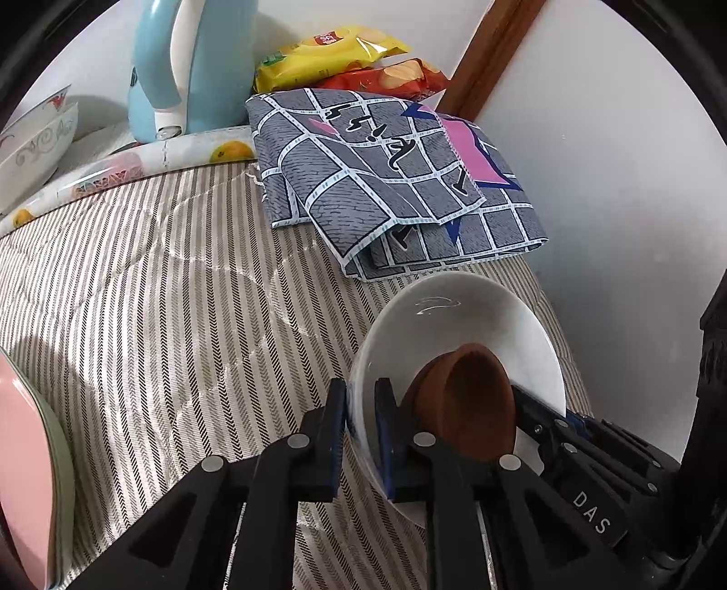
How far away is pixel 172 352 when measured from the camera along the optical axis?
0.426ft

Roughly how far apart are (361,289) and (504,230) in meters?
0.162

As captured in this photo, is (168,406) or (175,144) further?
(175,144)

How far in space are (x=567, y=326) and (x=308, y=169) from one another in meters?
0.415

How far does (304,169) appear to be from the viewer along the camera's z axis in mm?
148

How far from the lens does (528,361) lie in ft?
0.466

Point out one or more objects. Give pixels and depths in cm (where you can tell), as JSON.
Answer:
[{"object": "patterned bowl", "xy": [36, 140]}, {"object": "pink plate", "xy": [22, 477]}, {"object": "folded grey cloth", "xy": [391, 181]}, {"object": "white bowl", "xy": [457, 340]}, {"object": "pale blue kettle", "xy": [191, 68]}, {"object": "striped bedspread", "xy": [181, 290], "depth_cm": 14.7}]

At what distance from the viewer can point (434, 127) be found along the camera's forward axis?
8.42 inches

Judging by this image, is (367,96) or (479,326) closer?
(479,326)

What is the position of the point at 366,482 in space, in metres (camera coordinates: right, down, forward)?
(0.004, 0.089, 0.131)

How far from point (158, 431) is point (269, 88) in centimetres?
32.8

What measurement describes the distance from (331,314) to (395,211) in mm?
72

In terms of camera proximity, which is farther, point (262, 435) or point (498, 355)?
point (498, 355)

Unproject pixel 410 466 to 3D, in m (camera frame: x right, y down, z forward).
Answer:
(0.015, 0.043, 0.071)

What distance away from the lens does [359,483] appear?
0.424 ft

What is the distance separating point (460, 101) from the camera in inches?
14.76

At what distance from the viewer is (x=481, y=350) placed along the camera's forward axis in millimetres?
124

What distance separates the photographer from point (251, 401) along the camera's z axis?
0.134 metres
